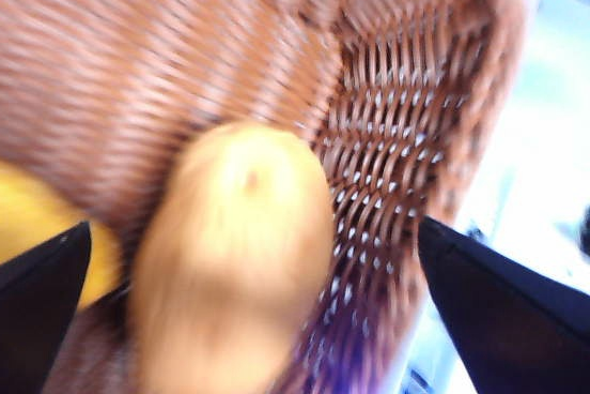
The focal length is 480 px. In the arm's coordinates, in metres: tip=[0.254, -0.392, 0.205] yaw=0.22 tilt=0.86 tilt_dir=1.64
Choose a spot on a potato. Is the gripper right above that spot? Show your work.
Potato: at (232, 249)
Where the gripper would land: (231, 278)
Gap right in the image ≈ 0.000 m
Gap up in the image ≈ 0.009 m
Image right, in the arm's axes = (cos(yaw), sin(yaw)) = (cos(0.22), sin(0.22)) = (0.976, 0.218)
Image up, in the arm's axes = (-sin(yaw), cos(yaw)) = (-0.218, 0.976)
Move = gap right · image right + gap up · image up = 0.000 · (0.976, 0.218) + 0.009 · (-0.218, 0.976) = (-0.002, 0.009) m
Goal = tip + move = (0.254, -0.392) + (-0.002, 0.009) = (0.252, -0.383) m
Length of the move = √((-0.002)² + 0.009²) = 0.009 m
Lined up (within 0.02 m)? 0.009 < 0.02, so yes
